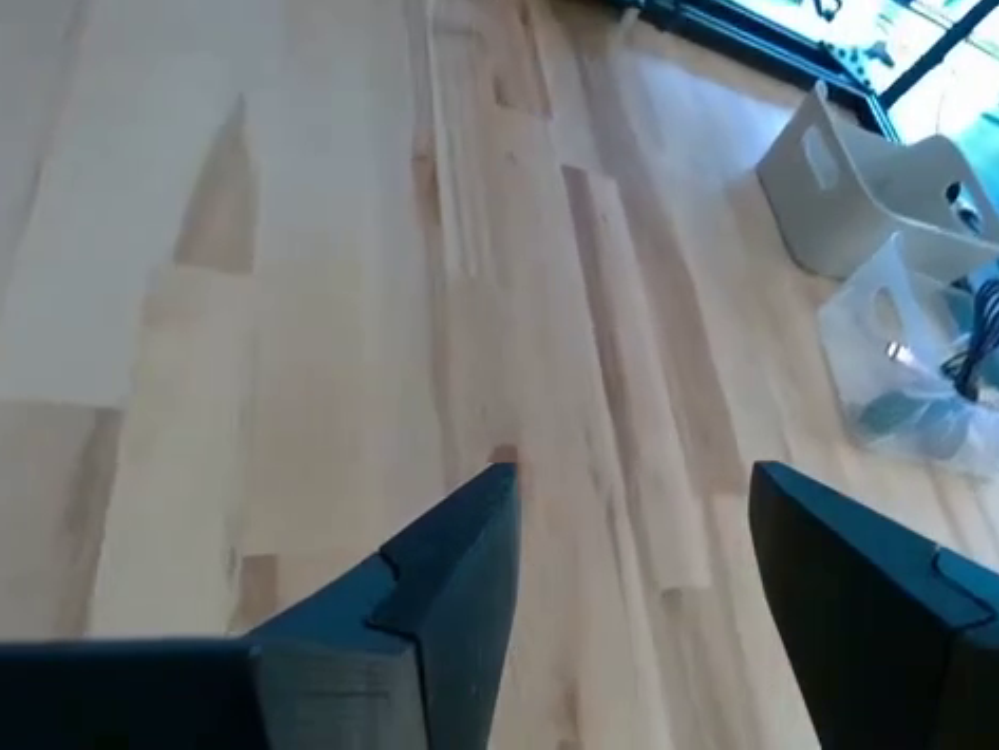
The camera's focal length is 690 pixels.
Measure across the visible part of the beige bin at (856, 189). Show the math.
True size ≈ 19.9 cm
Opposite edges: (768, 155), (996, 257)
Apparent size = √((996 - 768)² + (257 - 155)²) = 250 px
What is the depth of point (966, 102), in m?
3.65
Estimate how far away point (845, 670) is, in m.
0.08
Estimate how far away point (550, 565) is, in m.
0.31
